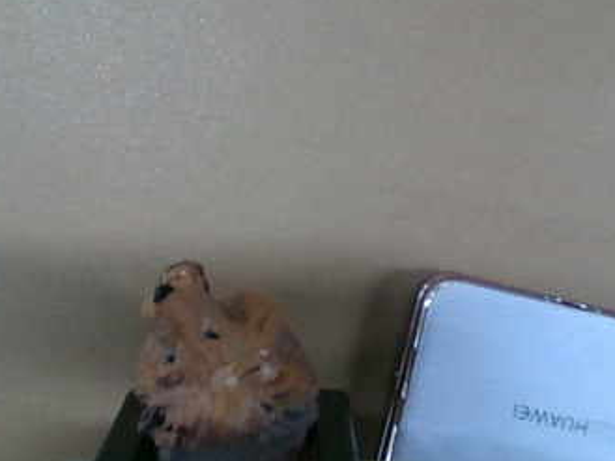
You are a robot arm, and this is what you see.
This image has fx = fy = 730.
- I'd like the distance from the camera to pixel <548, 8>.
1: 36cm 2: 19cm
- 2
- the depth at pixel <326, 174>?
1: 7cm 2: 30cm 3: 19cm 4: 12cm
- 3
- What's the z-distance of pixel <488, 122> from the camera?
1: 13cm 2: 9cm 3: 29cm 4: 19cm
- 4
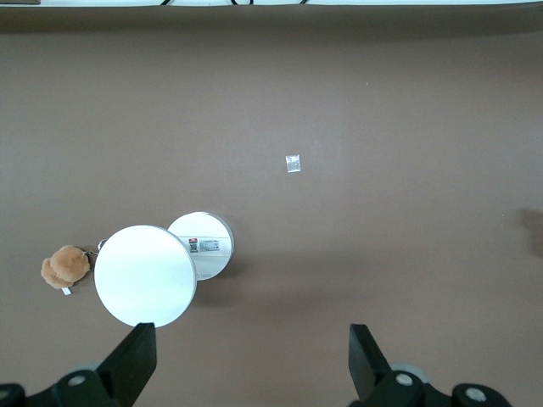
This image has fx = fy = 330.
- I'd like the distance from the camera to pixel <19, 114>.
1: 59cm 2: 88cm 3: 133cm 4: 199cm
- 1
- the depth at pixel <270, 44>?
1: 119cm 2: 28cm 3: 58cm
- 3
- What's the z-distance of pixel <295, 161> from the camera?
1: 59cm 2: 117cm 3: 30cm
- 1
